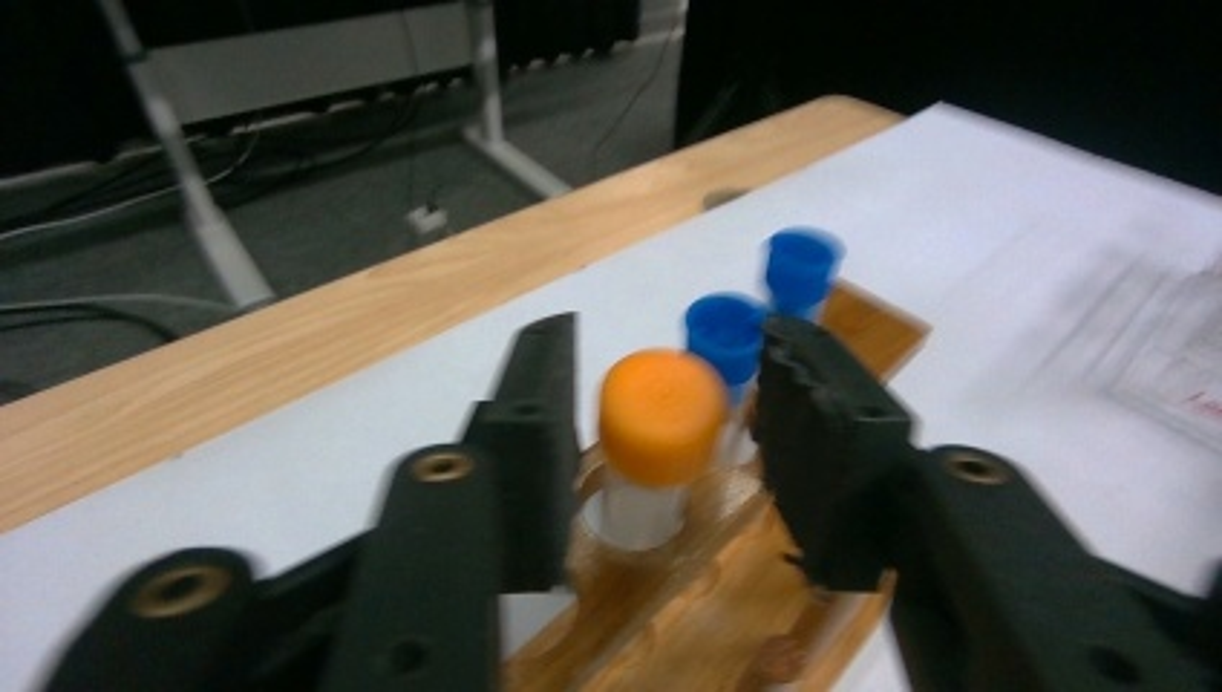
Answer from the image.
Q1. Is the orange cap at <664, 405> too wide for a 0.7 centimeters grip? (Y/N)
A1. Y.

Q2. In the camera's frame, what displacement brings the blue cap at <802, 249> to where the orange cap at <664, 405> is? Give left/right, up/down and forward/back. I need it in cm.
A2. left: 3.5, down: 2.9 and back: 5.4

